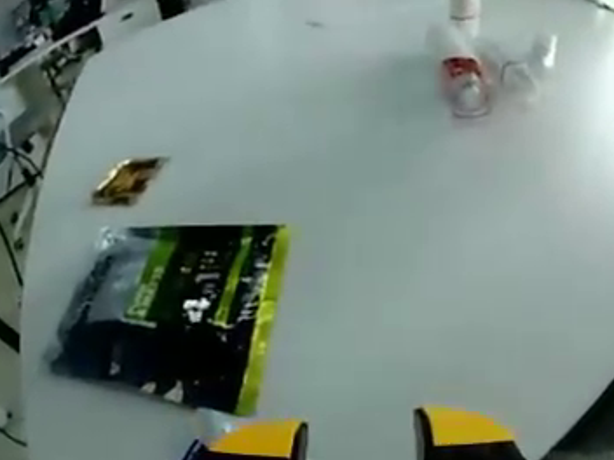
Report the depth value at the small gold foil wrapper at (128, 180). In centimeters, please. 31.0 cm
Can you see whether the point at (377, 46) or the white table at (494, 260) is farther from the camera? the point at (377, 46)
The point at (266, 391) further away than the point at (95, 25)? no
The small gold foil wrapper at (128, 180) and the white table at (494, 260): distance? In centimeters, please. 30.3 cm
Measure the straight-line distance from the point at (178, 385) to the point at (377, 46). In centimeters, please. 43.1 cm
